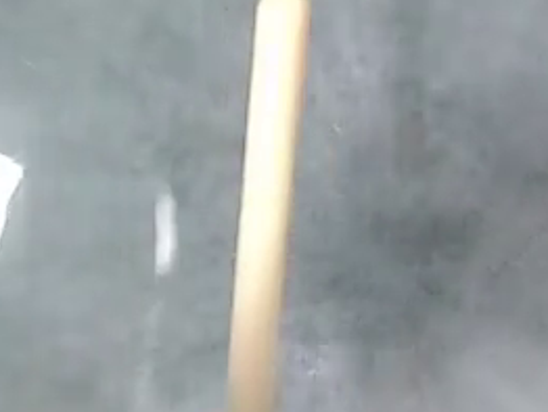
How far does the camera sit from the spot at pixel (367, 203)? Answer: 14.7 centimeters
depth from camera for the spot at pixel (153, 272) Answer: 15.2 centimeters
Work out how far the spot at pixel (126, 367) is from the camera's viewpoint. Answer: 15.7 centimeters
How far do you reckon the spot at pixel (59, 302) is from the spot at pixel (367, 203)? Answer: 5.2 centimeters
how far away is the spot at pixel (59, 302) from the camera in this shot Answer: 15.5 centimeters
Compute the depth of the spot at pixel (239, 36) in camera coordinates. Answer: 14.2 centimeters
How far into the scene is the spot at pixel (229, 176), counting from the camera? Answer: 14.7 centimeters
